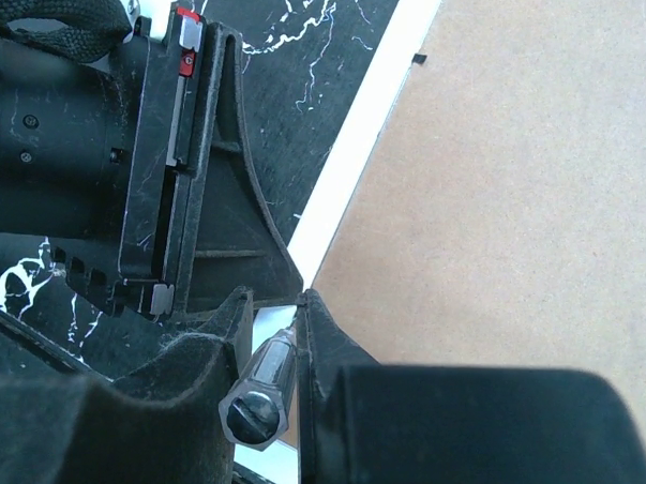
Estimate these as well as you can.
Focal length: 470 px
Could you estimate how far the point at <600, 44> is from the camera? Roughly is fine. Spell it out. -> nine inches
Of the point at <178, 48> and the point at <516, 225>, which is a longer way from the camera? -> the point at <516, 225>
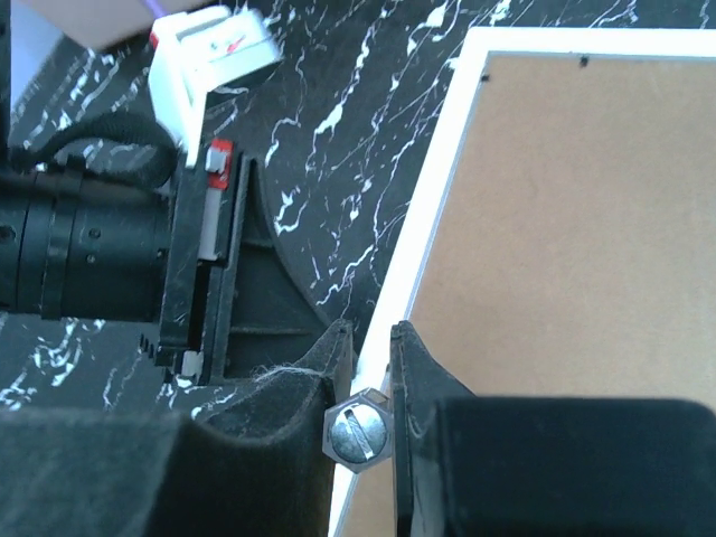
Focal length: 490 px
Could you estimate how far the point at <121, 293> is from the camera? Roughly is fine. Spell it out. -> eight inches
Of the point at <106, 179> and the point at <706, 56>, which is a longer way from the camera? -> the point at <706, 56>
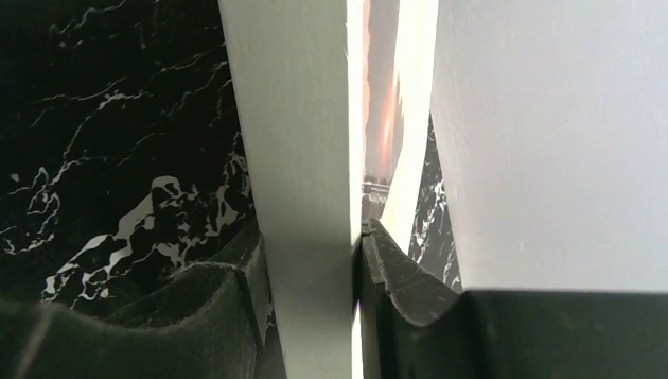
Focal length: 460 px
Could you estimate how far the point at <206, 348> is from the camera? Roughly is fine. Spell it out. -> three inches
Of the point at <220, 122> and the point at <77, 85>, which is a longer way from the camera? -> the point at <220, 122>
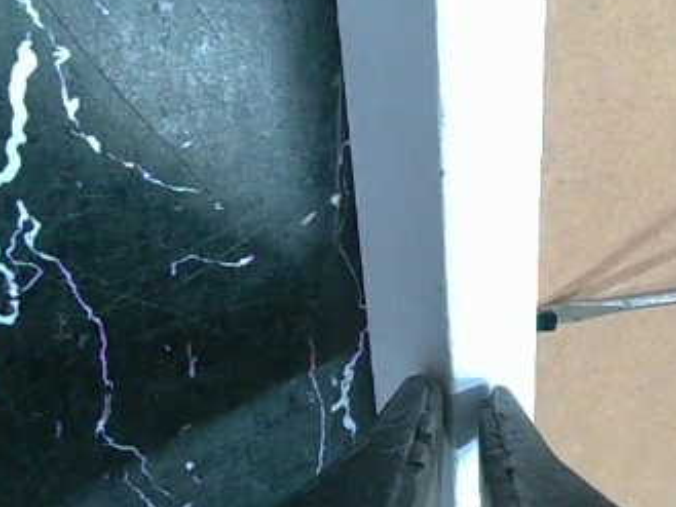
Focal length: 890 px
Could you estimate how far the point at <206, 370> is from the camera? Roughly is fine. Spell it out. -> six inches
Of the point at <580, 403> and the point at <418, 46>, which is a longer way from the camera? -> the point at <580, 403>
